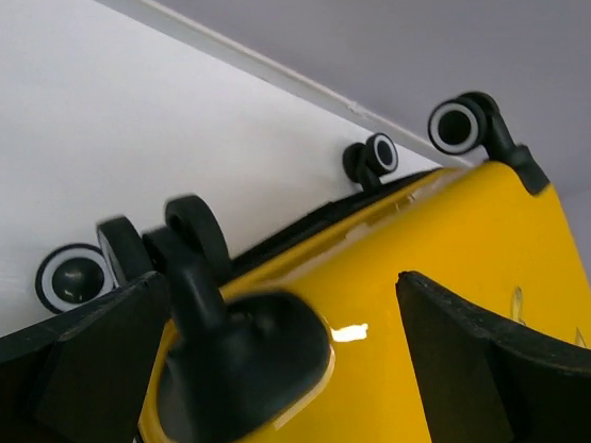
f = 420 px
Is the yellow shell at pixel x=377, y=368 more in the foreground than the black wheel bracket at pixel x=237, y=363? Answer: no
What's the extra depth of the spot at pixel x=539, y=16 beyond the spot at pixel x=546, y=391? Measure in cm. Answer: 36.7 cm
Give the 3D distance separating the black wheel bracket at pixel x=237, y=363 and the yellow shell at pixel x=377, y=368. Measure in cm. Answer: 7.8 cm
